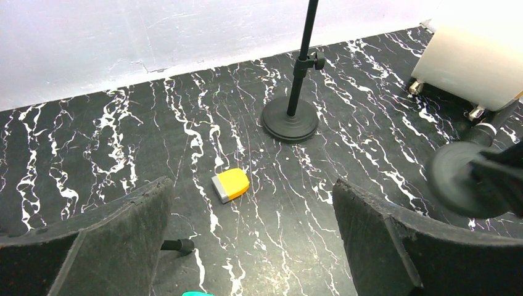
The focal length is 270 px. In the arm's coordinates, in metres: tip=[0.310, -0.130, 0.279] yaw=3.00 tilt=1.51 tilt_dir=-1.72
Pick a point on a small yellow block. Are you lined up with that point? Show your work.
Small yellow block: pixel (229, 181)
Spot straight below the gripper: (244, 279)
Error right in the image ≈ -0.027 m
Error up in the image ≈ 0.138 m
Image right, in the arm's axes = (cos(yaw), sin(yaw)) = (cos(3.00), sin(3.00)) = (-0.990, 0.141)
Image up, in the arm's axes = (-sin(yaw), cos(yaw)) = (-0.141, -0.990)
Move = error right · image right + error up · image up = -0.027 · (-0.990, 0.141) + 0.138 · (-0.141, -0.990) = (0.007, -0.140) m
Goal = tip + move = (0.310, -0.130) + (0.007, -0.140) = (0.317, -0.270) m
Distance to move = √(0.007² + (-0.140)²) = 0.140 m
Lined up (within 0.02 m)? 0.140 ≥ 0.02, so no
